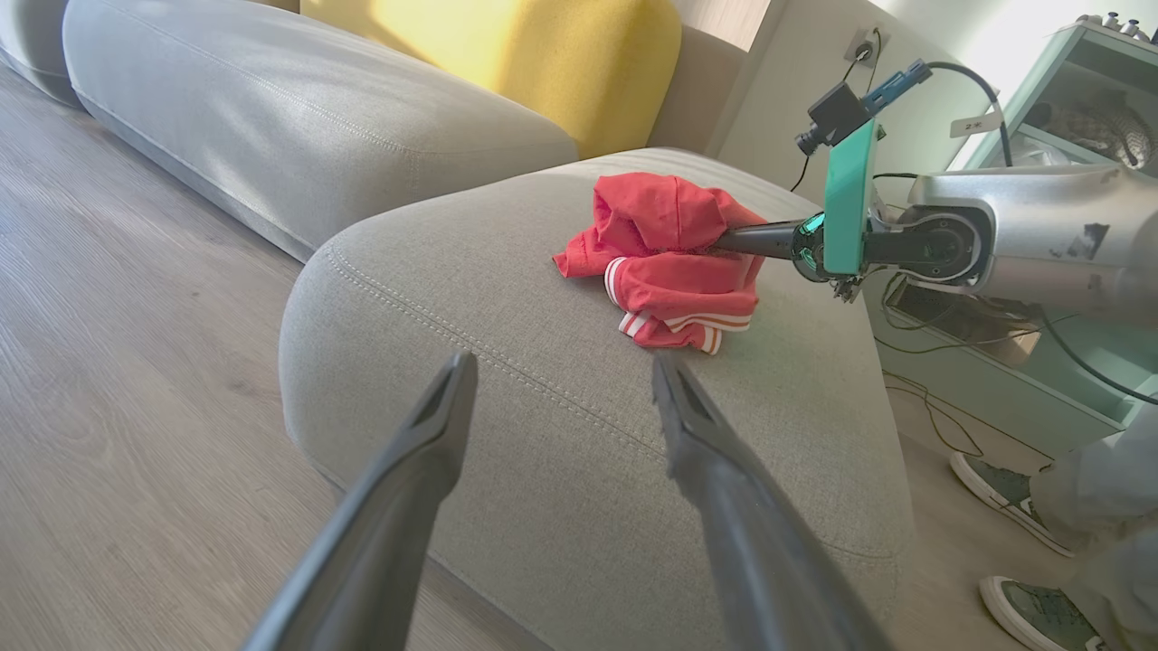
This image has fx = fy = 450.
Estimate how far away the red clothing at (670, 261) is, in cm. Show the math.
Actual size: about 14.4 cm
Opposite edges: (595, 218), (754, 309)
Apparent size = sqrt((754 - 595)^2 + (309 - 218)^2) = 183 px
Distance from the camera = focal length * actual size / apparent size = 450 * 14.4 / 183 = 35.4 cm
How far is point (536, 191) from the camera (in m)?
0.527
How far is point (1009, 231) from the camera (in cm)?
23.0
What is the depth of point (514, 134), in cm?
82.2
